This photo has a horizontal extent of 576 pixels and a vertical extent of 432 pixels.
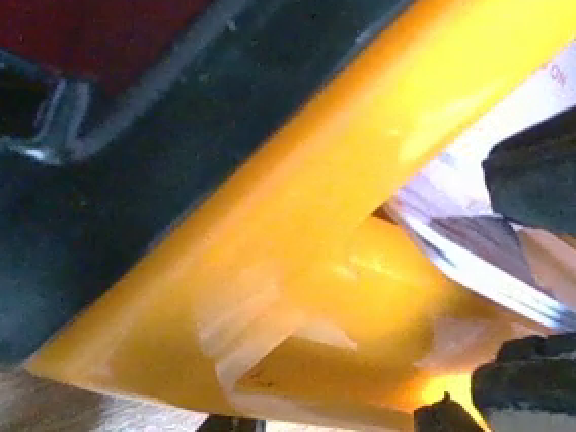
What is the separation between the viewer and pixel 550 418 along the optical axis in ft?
0.249

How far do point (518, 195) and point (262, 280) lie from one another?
0.046 meters

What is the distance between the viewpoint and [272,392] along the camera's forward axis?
0.254ft

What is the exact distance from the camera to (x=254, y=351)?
0.069 m

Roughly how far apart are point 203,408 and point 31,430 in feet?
0.113

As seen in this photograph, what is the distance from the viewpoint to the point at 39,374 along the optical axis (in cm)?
6.6

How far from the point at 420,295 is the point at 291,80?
35 mm

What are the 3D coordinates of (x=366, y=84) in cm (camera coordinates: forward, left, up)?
(4.8, -0.5, 0.8)

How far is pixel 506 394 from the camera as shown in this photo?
3.07 inches

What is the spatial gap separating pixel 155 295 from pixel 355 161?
1.8cm

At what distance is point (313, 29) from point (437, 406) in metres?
0.057

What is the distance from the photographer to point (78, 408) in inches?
4.07

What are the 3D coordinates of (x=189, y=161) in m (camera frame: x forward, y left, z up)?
(0.050, 0.006, 0.003)

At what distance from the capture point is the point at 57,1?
60 millimetres

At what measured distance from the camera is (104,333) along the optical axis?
0.203 feet

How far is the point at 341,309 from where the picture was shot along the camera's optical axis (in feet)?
0.237

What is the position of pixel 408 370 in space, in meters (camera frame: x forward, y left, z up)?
(0.088, -0.013, -0.017)
